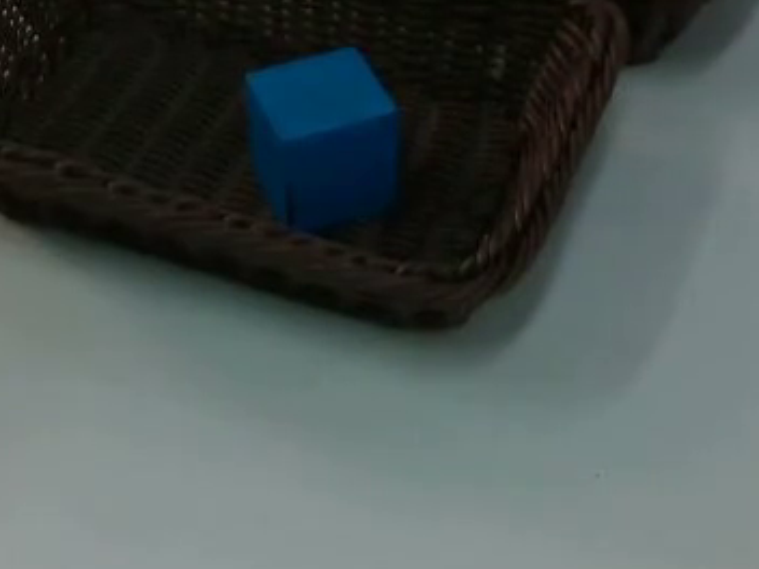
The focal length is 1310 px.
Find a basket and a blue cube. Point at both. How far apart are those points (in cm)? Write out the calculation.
Basket: pixel (67, 74), depth ≈ 62.5 cm
Blue cube: pixel (322, 117), depth ≈ 51.3 cm
Offset across the image ≈ 12.3 cm
Depth offset = 62.5 - 51.3 = 11.2 cm
Distance = sqrt(offset across the image^2 + depth offset^2) = sqrt(12.3^2 + 11.2^2) = 16.6 cm
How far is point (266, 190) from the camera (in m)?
0.556
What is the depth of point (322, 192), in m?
0.528
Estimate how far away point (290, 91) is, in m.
0.525
